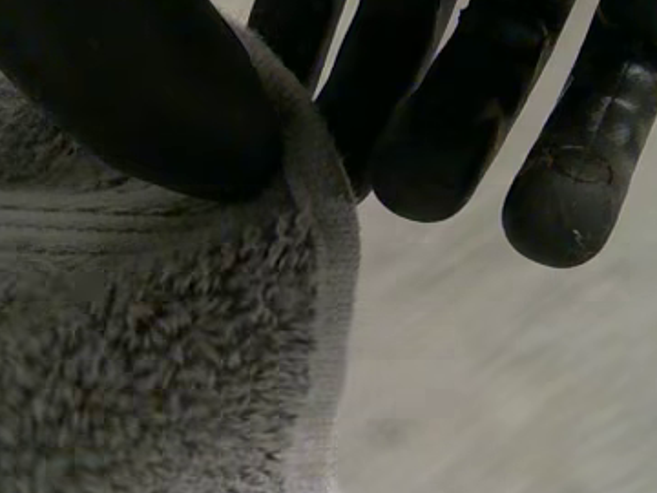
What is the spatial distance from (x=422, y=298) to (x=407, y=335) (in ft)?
0.102

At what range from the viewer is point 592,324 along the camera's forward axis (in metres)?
0.515

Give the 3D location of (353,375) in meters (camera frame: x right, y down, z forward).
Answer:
(0.020, 0.105, 0.582)

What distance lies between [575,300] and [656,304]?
0.054 m

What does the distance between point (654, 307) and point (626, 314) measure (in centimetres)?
1.9

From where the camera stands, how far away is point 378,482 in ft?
1.862

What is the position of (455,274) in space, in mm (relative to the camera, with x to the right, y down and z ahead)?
(98, 22, 556)

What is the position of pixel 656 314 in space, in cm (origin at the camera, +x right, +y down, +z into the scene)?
(22.9, 4.8, 49.9)

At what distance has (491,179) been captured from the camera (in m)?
0.551

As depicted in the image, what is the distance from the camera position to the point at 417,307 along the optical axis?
56.6 cm

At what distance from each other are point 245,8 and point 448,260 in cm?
29.2

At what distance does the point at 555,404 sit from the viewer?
520 millimetres

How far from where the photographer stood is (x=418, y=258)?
22.37 inches

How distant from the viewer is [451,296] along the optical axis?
556 mm

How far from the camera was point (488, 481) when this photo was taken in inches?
21.06

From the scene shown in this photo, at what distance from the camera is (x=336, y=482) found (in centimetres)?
58.2
